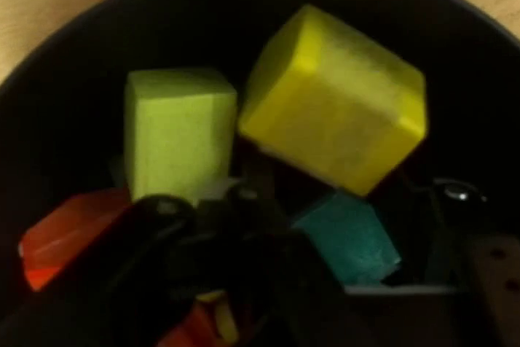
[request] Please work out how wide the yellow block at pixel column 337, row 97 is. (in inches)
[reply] roughly 1.9 inches
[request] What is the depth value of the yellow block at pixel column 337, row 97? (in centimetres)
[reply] I'd estimate 13.4 centimetres.
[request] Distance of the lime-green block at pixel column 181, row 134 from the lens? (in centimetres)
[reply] Depth: 14.6 centimetres.
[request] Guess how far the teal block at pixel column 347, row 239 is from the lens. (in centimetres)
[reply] Around 16.0 centimetres.
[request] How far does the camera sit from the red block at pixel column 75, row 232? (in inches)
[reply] Roughly 6.0 inches from the viewpoint.
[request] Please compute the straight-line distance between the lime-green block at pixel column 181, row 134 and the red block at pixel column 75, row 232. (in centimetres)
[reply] Around 4.2 centimetres, point to point.
